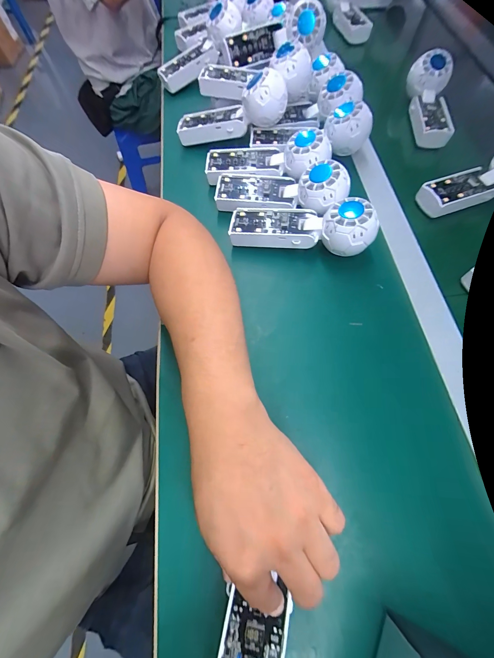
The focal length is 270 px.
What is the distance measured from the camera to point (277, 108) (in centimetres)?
37.9

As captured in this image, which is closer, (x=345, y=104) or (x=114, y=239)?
(x=114, y=239)

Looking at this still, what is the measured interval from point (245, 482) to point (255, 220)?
290 millimetres

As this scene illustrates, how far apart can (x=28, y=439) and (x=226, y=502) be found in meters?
0.151

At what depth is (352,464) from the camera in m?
0.273

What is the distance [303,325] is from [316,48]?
0.524 meters

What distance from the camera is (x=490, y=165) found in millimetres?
375

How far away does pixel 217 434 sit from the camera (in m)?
0.179

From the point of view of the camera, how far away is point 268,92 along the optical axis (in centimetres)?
35.4

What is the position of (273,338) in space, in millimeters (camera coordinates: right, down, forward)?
(31, 11, 310)

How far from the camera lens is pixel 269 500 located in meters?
0.165

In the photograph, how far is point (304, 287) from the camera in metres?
0.332

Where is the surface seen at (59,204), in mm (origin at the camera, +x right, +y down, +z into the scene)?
(-138, -91, 196)

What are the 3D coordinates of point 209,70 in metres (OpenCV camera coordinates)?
(-0.058, -0.405, 0.418)

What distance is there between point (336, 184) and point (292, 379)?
0.772 ft

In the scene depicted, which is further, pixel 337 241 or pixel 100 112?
pixel 100 112

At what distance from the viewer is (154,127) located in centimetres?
90.9

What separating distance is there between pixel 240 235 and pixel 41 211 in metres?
0.201

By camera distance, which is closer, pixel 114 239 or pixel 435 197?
pixel 114 239

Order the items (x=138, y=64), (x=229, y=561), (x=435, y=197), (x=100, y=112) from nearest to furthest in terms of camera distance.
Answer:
(x=229, y=561)
(x=435, y=197)
(x=138, y=64)
(x=100, y=112)

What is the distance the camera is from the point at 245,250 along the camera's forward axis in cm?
35.4

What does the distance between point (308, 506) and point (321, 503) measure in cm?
1.2

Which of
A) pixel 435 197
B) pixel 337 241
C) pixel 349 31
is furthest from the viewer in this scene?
pixel 349 31
